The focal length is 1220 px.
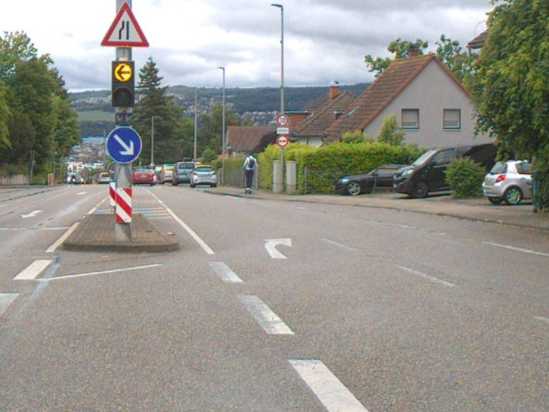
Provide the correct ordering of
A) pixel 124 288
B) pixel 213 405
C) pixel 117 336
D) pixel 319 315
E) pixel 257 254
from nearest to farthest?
pixel 213 405
pixel 117 336
pixel 319 315
pixel 124 288
pixel 257 254

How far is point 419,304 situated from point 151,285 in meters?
3.18

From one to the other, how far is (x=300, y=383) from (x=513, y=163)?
113ft

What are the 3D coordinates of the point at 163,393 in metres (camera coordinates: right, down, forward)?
(-0.70, 1.13, 7.76)

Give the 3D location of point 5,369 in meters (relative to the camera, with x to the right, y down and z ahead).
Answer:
(-1.91, 1.11, 8.62)

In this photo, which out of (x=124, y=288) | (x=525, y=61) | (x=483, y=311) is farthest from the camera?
(x=525, y=61)

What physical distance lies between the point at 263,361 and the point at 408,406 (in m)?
1.74

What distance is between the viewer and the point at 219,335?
10.5m

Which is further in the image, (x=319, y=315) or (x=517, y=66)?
(x=517, y=66)

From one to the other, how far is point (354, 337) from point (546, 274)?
277 inches

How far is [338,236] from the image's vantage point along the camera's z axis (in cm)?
2415

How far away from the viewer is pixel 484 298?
13887 millimetres

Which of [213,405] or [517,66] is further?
[517,66]

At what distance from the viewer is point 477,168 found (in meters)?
46.9

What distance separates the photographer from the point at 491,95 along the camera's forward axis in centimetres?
3373

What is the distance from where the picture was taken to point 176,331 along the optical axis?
1060 cm

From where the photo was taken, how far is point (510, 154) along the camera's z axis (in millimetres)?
34458

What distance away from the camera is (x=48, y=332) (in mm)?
10432

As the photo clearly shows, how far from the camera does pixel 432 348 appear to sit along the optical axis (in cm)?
1002

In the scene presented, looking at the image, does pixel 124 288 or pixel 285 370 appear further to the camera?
pixel 124 288

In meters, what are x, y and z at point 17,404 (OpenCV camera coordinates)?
(-1.56, 1.15, 7.39)

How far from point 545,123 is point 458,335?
2318 centimetres

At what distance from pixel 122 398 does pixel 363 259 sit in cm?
1141
